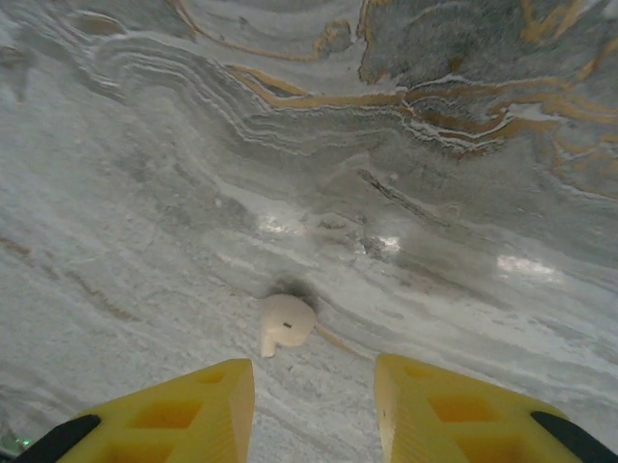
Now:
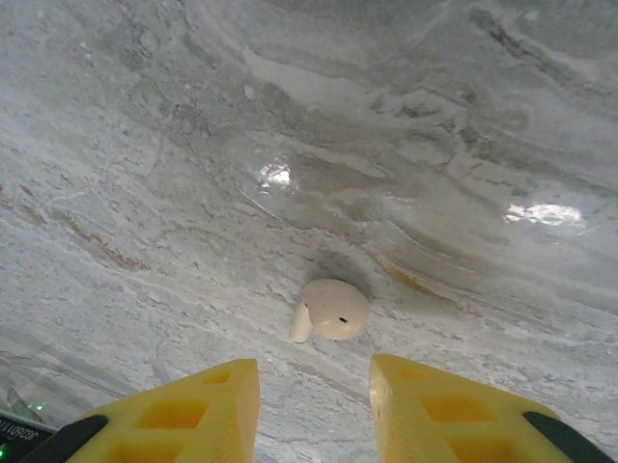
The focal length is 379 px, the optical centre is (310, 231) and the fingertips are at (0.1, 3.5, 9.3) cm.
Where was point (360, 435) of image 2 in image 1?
out of view
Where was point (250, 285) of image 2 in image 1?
[219, 339]
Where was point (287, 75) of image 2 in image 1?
[244, 195]
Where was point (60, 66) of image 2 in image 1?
[87, 173]
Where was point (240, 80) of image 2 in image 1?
[212, 195]
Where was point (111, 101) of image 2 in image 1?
[121, 199]
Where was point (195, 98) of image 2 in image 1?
[181, 203]
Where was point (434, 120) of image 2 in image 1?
[342, 231]
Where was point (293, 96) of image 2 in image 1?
[248, 208]
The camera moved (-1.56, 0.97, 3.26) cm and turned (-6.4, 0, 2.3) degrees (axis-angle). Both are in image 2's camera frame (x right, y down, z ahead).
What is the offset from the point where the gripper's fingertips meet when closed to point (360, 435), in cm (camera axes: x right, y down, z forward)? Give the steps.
In image 1: out of view, so can't triangulate
Estimated depth ≈ 14.8 cm
Right of the camera = (x − centre x) × depth ÷ focal length = (360 − 310) × 14.8 ÷ 379 = 2.0 cm
Down from the camera = (y − centre y) × depth ÷ focal length = (435 − 231) × 14.8 ÷ 379 = 8.0 cm
Offset = (right, down, depth) − fingertips = (2.0, 8.0, 14.8) − (0.1, 3.5, 9.3) = (1.9, 4.5, 5.5) cm
If I closed now, would that point be between the fingertips? no
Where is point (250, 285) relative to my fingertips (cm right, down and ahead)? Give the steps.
In image 1: (219, 339)
Lens distortion: small
Corrected for the turn = (219, 339) rotated by (6.4, 0, -2.3) degrees = (225, 298)
Disparity in x = 225 − 250 = -25 px
Pixels from centre = 225 − 310 = -85 px
Depth = (focal length × move right − pixels from centre × move ahead) ÷ disparity = (379 × (-1.56) − (-85) × 3.26) ÷ (-25) = (-591.24 − (-277.1)) ÷ (-25) = -314.14 ÷ (-25) = 12.6 cm
Right of the camera = (x − centre x) × depth ÷ focal length = (250 − 310) × 12.6 ÷ 379 = -2.0 cm
Down from the camera = (y − centre y) × depth ÷ focal length = (285 − 231) × 12.6 ÷ 379 = 1.8 cm
Offset = (right, down, depth) − fingertips = (-2.0, 1.8, 12.6) − (0.1, 3.5, 9.3) = (-2.1, -1.7, 3.3) cm
If I closed now, would that point be between the fingertips? no
